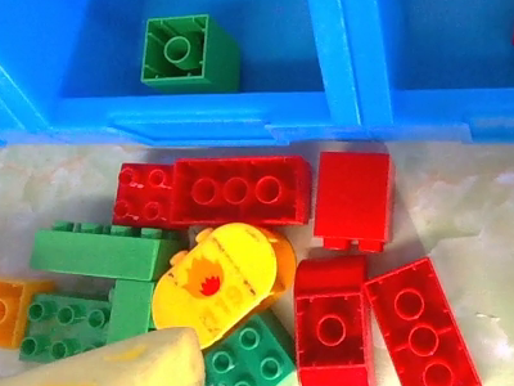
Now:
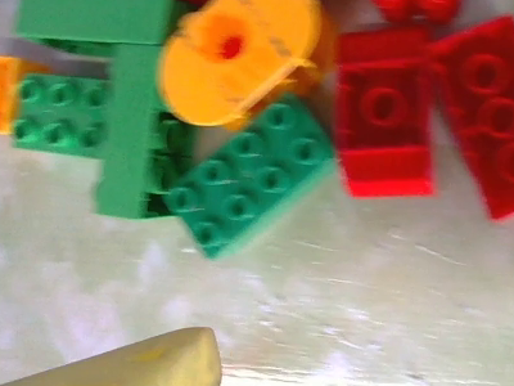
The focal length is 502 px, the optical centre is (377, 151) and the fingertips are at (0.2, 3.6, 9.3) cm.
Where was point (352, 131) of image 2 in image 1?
[307, 351]
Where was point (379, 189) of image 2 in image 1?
out of view
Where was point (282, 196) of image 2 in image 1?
out of view
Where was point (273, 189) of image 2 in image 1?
out of view
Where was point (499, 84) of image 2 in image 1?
[419, 312]
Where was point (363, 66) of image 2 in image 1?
[315, 296]
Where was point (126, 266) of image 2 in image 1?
out of view
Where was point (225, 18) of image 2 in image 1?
[205, 262]
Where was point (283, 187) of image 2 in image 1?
out of view
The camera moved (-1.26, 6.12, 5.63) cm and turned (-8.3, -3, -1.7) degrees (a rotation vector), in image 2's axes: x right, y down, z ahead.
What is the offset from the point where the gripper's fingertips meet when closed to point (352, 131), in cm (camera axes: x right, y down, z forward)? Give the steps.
Same point in image 1: (307, 351)
Lens distortion: small
With the camera's turn undone = (307, 351) rotated by (8.3, 3, 1.7) degrees = (332, 268)
Shift in y = 268 - 131 = 137 px
Pixels from centre = 268 - 151 = 117 px
Depth = (focal length · move down - pixels from centre · move ahead) / shift = (502 · 6.12 - 117 · 5.63) / 137 = (3072.24 - 658.71) / 137 = 2413.53 / 137 = 17.6 cm
Right of the camera = (x - centre x) · depth / focal length = (352 - 377) · 17.6 / 502 = -0.9 cm
Down from the camera = (y - centre y) · depth / focal length = (131 - 151) · 17.6 / 502 = -0.7 cm
From the fingertips = (right, down, depth) - fingertips = (-0.9, -0.7, 17.6) - (0.2, 3.6, 9.3) = (-1.1, -4.3, 8.3) cm
If I closed now, would that point be between the fingertips? no
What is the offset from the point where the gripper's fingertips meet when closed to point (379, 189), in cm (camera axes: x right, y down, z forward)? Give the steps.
Same point in image 1: out of view, so can't triangulate
Depth by eye ≈ 17.9 cm
Right of the camera = (x - centre x) · depth / focal length = (379 - 377) · 17.9 / 502 = 0.1 cm
Down from the camera = (y - centre y) · depth / focal length = (189 - 151) · 17.9 / 502 = 1.4 cm
From the fingertips = (right, down, depth) - fingertips = (0.1, 1.4, 17.9) - (0.2, 3.6, 9.3) = (-0.1, -2.2, 8.6) cm
If I closed now, would that point be between the fingertips? no
